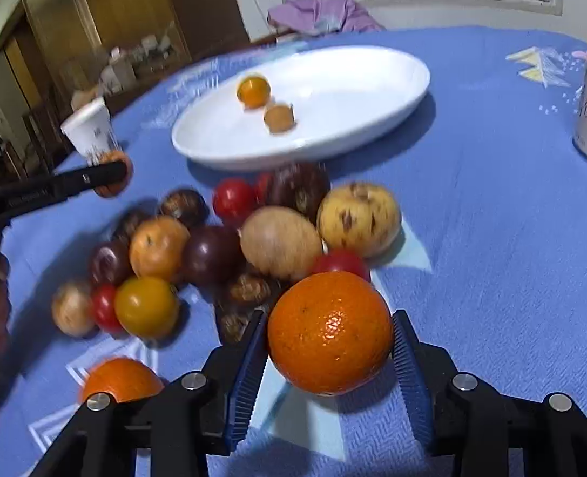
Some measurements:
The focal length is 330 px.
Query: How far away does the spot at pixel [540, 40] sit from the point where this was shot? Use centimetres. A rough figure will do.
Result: about 35 cm
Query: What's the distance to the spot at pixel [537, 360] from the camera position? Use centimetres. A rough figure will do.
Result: about 11 cm
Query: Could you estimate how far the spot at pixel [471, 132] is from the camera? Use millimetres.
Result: about 239 mm
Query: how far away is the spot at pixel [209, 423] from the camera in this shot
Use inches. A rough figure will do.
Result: about 3 in
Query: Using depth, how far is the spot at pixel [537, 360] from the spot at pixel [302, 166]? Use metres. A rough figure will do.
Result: about 0.17 m
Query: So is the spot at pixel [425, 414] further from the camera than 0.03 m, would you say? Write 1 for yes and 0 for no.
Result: 1
